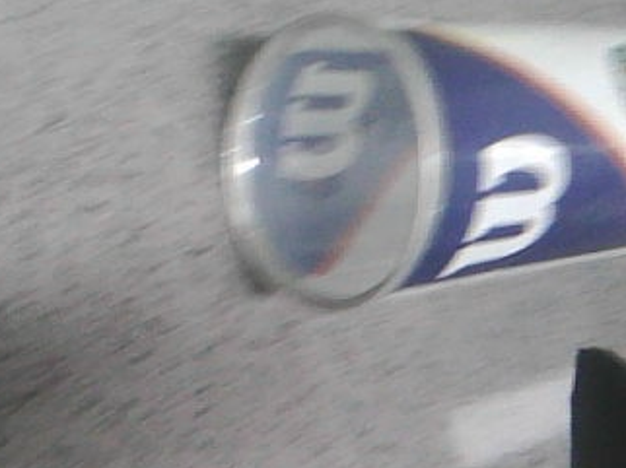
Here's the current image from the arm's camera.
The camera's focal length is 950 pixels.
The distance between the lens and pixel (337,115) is 24.6 centimeters.
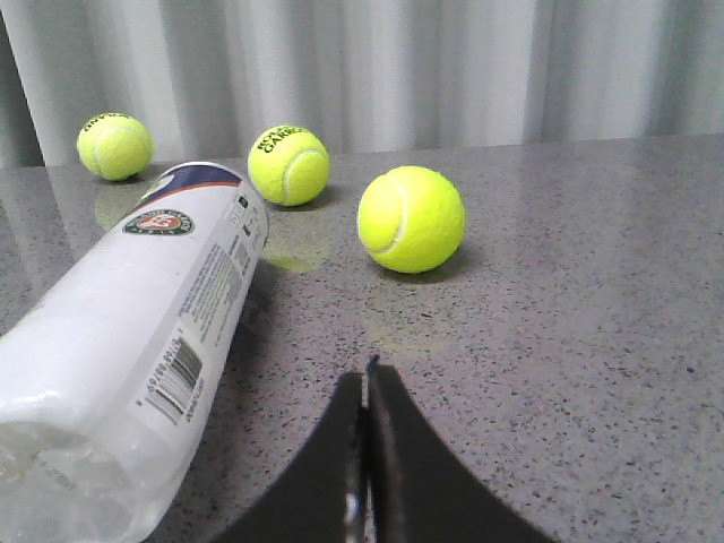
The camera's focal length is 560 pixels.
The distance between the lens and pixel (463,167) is 55.6 centimeters.
